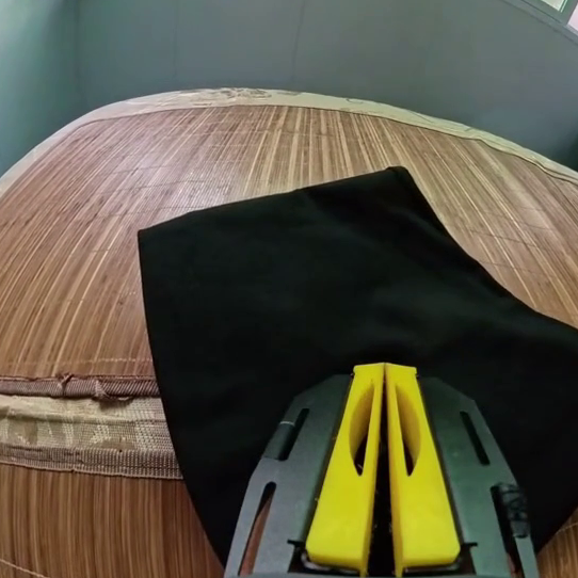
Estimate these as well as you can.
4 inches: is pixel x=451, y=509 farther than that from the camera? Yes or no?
no

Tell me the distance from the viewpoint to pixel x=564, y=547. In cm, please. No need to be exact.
About 10 centimetres from the camera.

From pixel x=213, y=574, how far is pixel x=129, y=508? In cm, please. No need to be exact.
roughly 7 centimetres

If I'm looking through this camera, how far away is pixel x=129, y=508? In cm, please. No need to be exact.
About 15 centimetres from the camera.

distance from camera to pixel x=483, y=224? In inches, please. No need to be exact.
Pixel x=483, y=224 sits about 16 inches away.

